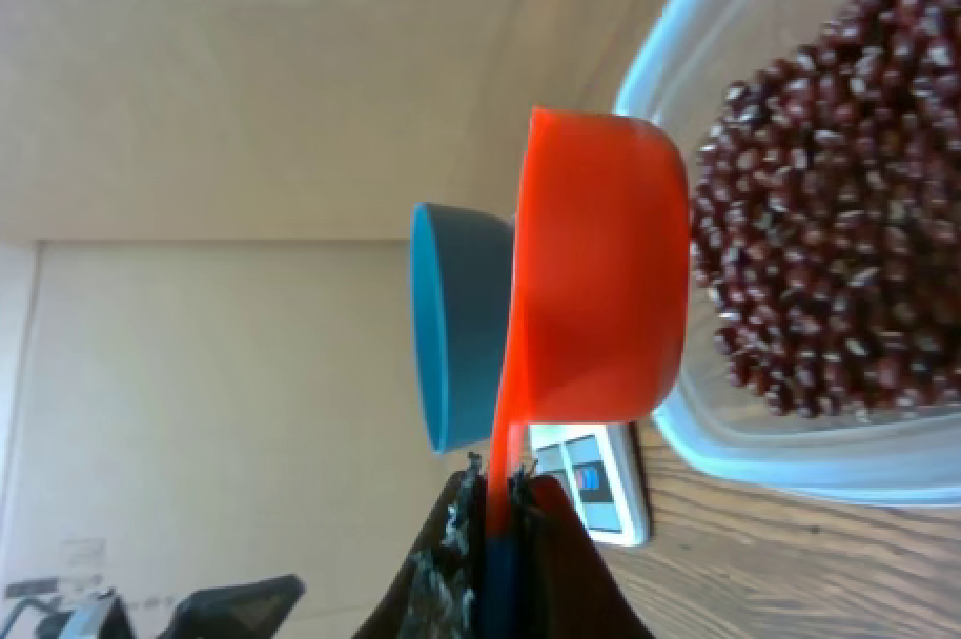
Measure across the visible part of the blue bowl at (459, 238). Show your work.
Actual size ≈ 14.1 cm
Edge pixels: (461, 209), (461, 444)
Apparent size = 444 - 209 = 235 px
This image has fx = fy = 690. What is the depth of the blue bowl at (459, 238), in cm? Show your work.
Depth = focal length * actual size / apparent size = 690 * 14.1 / 235 = 41.4 cm
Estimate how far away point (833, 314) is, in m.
0.16
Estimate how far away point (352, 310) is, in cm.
117.4
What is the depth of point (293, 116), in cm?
75.4
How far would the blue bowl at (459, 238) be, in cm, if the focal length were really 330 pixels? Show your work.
Depth = focal length * actual size / apparent size = 330 * 14.1 / 235 = 19.8 cm
